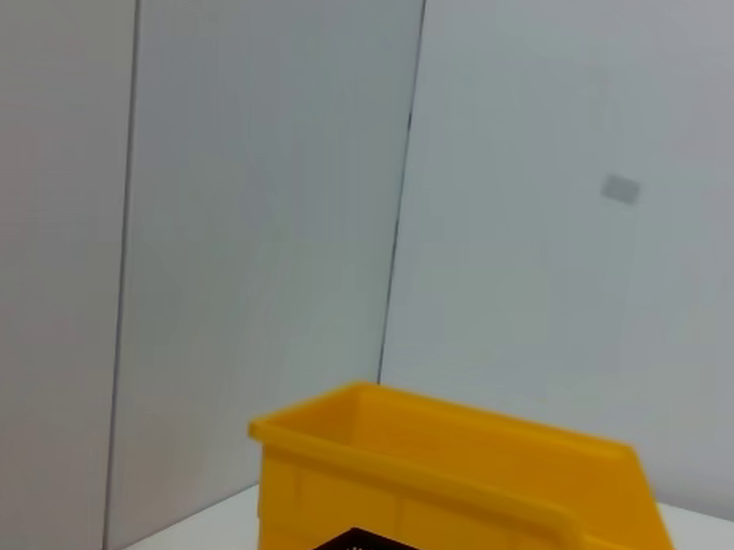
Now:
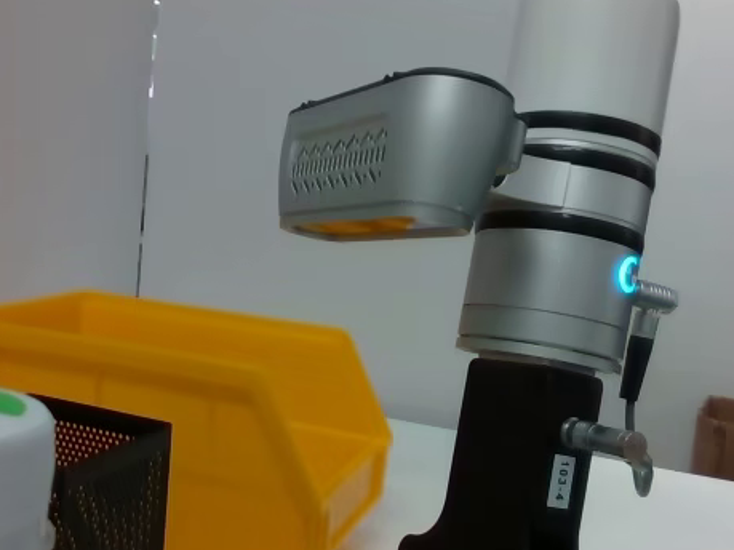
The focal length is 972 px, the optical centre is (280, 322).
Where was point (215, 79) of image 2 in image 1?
[470, 150]
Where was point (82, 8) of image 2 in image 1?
[352, 95]
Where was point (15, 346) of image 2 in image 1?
[320, 458]
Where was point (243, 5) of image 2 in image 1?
[503, 79]
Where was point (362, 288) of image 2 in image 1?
[616, 363]
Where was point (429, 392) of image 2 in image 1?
[685, 473]
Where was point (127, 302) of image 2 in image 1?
[403, 398]
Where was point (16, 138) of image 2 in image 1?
[292, 225]
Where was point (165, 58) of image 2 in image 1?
[420, 129]
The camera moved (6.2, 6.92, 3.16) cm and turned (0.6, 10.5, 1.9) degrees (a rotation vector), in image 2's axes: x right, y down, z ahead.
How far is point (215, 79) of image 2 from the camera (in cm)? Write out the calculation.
Same point in image 1: (470, 150)
Lens distortion: small
Without the rotation = (470, 150) rotated by (-0.6, -10.5, -1.9) degrees = (284, 160)
Shift in y = 160 - 79 = 81 px
Pixels from centre = 160 - 322 = -162 px
Depth = (focal length × move down - pixels from centre × move ahead) / shift = (972 × 6.92 - (-162) × 3.16) / 81 = (6726.24 - (-511.92)) / 81 = 7238.16 / 81 = 89.4 cm
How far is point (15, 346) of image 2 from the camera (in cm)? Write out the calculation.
Same point in image 1: (320, 458)
Lens distortion: small
Without the rotation = (320, 458) rotated by (-0.6, -10.5, -1.9) degrees = (146, 471)
Shift in x = 146 - 15 = 131 px
Pixels from centre = 146 - 280 = -134 px
Depth = (focal length × move right - pixels from centre × move ahead) / shift = (972 × 6.2 - (-134) × 3.16) / 131 = (6026.4 - (-423.44)) / 131 = 6449.84 / 131 = 49.2 cm
